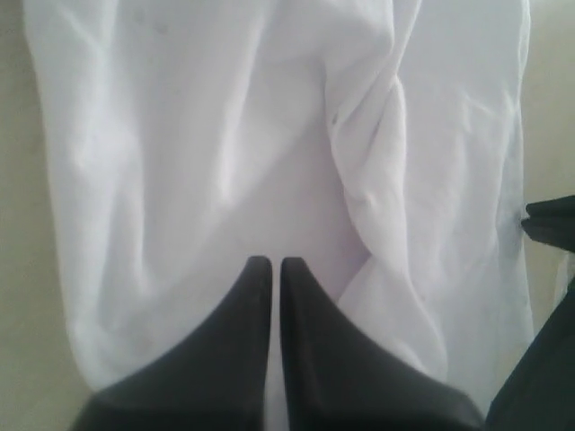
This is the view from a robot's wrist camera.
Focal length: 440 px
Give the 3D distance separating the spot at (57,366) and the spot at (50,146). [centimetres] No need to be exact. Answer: 7 cm.
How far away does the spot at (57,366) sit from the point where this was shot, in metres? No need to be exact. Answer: 0.14 m.
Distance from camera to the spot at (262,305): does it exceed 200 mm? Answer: No.
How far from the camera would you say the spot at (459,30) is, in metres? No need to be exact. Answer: 0.26 m.
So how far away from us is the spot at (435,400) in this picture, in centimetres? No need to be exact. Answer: 6 cm.
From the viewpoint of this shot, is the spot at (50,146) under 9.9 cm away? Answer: No.
